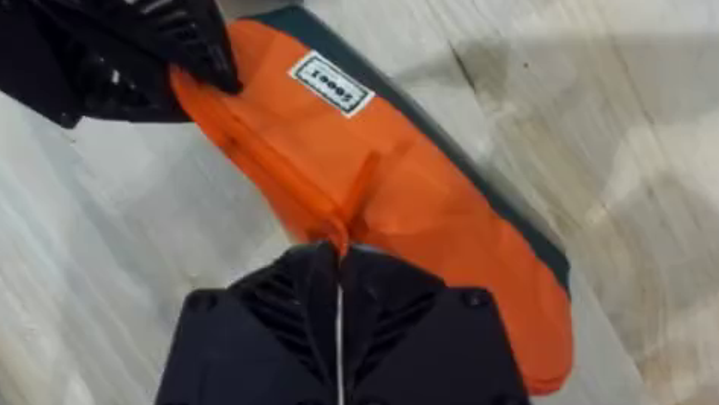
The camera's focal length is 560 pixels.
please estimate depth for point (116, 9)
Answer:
About 20.7 centimetres.
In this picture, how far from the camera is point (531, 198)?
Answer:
About 29.8 centimetres.
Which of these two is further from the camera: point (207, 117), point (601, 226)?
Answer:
Point (601, 226).
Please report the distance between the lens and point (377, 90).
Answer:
About 28.9 centimetres.
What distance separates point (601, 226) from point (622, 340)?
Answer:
About 6.6 centimetres.
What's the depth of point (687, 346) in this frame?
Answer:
About 30.0 centimetres.
